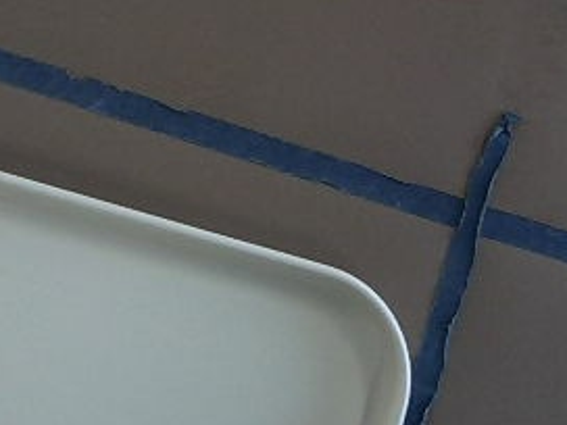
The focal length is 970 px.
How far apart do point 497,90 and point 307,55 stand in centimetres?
6.4

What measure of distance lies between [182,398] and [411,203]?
0.305 feet

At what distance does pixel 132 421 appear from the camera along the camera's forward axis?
0.31m

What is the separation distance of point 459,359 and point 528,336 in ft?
0.08

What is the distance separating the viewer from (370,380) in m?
0.31

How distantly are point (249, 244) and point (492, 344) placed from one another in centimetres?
8.5

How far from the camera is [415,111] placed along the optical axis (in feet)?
1.03

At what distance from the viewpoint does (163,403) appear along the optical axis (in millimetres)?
307

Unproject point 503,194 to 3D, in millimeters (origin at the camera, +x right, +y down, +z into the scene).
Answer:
(72, -6, 315)

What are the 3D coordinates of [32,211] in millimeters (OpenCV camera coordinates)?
(-76, -1, 308)

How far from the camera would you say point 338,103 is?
0.32 metres

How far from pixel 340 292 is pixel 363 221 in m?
0.03

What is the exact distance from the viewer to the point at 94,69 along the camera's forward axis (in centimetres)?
31.3

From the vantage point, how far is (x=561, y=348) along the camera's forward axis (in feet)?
1.03

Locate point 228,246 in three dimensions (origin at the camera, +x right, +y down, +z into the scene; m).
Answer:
(-0.017, 0.010, 0.303)

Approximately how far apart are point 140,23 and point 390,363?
0.13m

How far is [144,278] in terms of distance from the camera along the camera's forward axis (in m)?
0.31

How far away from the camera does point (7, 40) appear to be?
31.3cm
